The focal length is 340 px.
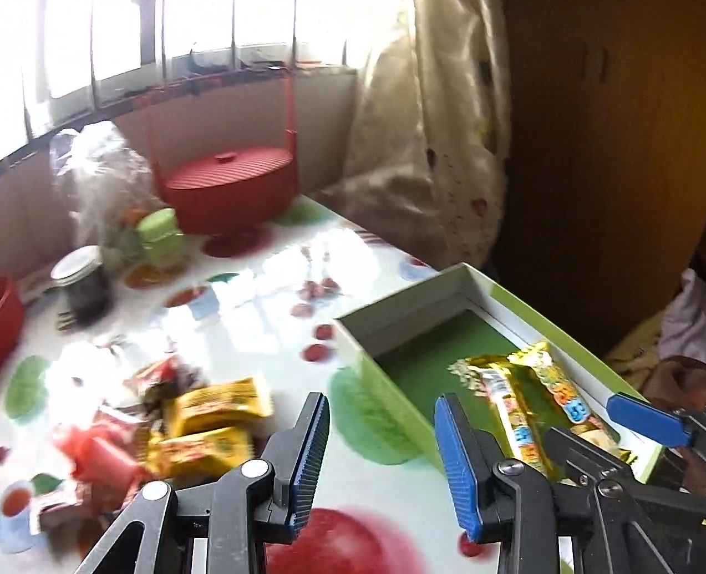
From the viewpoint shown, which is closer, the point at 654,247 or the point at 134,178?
the point at 134,178

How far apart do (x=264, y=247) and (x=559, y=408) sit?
1.203ft

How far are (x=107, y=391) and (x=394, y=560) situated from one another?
0.266m

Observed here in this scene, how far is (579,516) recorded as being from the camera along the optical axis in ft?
0.174

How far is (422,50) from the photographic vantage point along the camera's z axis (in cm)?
56.7

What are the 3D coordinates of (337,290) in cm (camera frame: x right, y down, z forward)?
(-1.6, 0.4, 34.3)

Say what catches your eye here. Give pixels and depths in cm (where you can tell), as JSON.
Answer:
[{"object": "green container", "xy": [160, 232], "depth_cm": 36.3}, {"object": "box", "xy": [381, 387], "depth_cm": 21.9}, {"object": "red lidded basket", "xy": [232, 183], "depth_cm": 42.4}, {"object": "dark jar", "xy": [82, 282]}]

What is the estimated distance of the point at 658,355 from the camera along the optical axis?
0.571 m

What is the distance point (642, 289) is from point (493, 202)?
1.650 feet

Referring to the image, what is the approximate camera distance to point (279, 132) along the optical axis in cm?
66.7

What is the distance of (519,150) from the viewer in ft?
2.661

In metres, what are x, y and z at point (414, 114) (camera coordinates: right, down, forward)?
(0.131, -0.393, 0.693)

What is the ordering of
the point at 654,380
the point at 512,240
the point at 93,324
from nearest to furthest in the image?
the point at 93,324, the point at 654,380, the point at 512,240

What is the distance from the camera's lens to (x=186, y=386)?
246mm

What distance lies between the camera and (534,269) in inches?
36.38

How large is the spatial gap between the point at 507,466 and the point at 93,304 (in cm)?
43.0

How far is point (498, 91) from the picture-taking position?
22.23 inches

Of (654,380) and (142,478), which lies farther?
(654,380)
